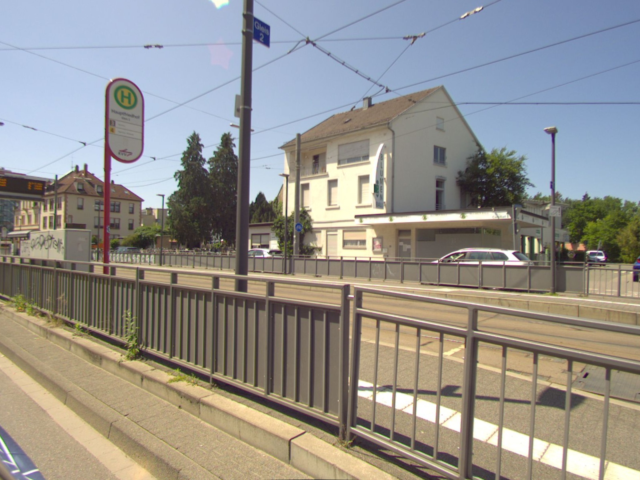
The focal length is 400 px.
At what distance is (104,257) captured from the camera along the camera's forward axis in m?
5.48

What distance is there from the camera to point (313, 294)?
13415 millimetres

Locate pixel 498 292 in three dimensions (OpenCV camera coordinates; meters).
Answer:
(5.31, 1.51, 11.99)

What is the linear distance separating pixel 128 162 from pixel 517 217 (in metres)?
19.3

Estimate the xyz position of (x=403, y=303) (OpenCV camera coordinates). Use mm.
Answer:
(2333, 1734, 11211)

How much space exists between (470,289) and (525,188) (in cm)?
2281

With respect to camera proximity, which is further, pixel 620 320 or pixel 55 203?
pixel 55 203

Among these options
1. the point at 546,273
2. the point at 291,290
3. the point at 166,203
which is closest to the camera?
the point at 546,273

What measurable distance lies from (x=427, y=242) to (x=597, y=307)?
688 inches

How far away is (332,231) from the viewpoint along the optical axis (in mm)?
31250

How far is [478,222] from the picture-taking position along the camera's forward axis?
23.9 meters

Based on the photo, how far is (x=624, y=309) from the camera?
8.42 metres

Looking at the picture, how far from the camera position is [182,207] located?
165 feet

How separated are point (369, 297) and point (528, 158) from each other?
2578cm

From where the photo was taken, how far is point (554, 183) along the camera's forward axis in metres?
11.5

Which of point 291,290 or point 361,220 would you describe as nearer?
point 291,290

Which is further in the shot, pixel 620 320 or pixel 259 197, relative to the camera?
pixel 259 197

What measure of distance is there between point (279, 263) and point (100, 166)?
45.6 feet

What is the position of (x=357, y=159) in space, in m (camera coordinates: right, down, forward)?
(2.81, -5.88, 29.81)

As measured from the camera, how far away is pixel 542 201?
4041 cm

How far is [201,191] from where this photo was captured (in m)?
50.9

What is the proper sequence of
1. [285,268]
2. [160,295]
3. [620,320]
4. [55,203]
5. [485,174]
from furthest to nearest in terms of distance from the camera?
[55,203] > [485,174] > [285,268] > [160,295] > [620,320]

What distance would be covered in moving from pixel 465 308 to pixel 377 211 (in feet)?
61.0
